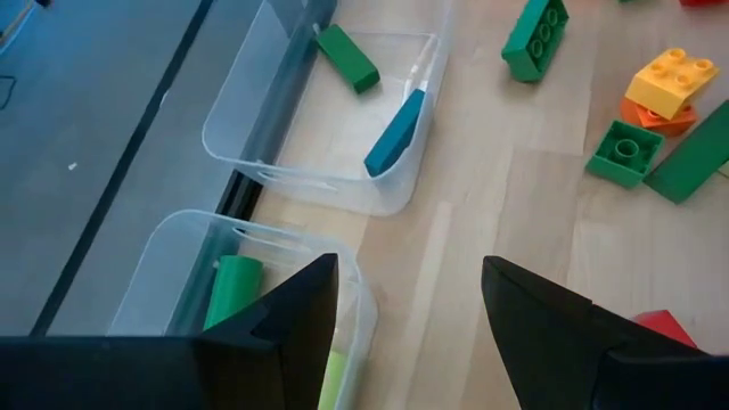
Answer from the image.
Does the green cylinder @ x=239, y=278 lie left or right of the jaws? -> left
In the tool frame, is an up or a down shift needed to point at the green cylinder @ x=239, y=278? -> down
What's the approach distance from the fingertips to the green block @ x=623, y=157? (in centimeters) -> 13.8
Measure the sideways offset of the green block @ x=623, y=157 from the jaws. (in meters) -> 0.155 to the right
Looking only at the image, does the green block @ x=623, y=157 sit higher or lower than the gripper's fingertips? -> Higher
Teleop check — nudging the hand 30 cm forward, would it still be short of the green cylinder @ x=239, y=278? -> No
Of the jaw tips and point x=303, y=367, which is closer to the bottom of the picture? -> Point x=303, y=367
